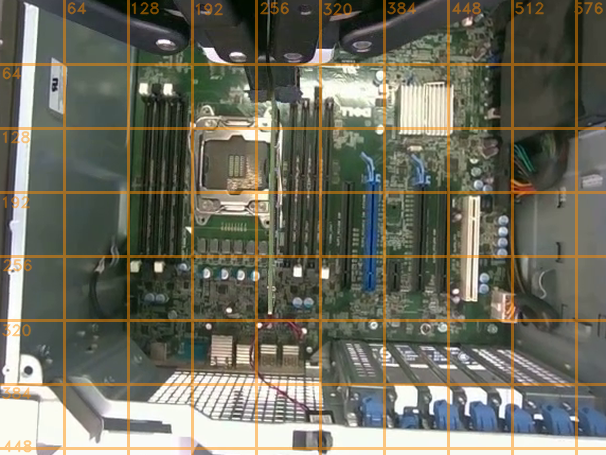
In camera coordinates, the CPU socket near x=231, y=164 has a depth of thirty-five centimetres.
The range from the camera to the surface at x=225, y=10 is eight centimetres.
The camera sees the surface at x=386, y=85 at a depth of thirty-six centimetres.
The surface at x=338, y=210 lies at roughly thirty-six centimetres from the camera.
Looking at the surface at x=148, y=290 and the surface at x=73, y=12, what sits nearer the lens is the surface at x=73, y=12.
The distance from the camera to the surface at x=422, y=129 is thirty-five centimetres.
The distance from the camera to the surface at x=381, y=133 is thirty-six centimetres.
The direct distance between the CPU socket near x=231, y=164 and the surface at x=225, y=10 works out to twenty-eight centimetres.
